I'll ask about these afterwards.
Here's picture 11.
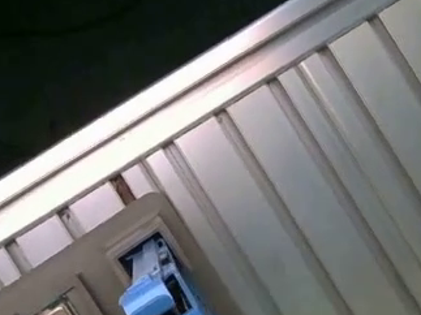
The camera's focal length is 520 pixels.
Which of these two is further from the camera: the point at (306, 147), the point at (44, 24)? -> the point at (44, 24)
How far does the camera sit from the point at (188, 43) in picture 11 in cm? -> 115.6 centimeters
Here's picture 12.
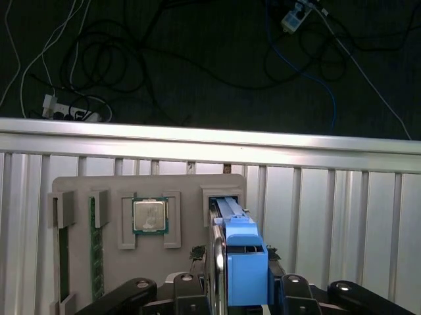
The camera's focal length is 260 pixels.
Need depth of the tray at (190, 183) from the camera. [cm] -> 28.2 centimeters
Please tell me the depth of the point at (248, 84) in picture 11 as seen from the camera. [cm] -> 33.9 centimeters
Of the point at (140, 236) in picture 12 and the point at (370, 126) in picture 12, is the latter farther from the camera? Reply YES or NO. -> YES
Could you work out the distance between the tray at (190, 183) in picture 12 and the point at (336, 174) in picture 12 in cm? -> 16.4 centimeters
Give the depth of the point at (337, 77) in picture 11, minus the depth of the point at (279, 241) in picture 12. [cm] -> 5.8 centimeters
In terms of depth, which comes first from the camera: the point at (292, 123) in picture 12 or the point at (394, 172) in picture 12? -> the point at (394, 172) in picture 12
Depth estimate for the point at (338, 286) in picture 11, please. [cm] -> 34.4 centimeters
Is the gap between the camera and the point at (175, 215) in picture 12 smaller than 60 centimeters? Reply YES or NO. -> YES
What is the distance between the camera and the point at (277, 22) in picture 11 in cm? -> 34.2 centimeters
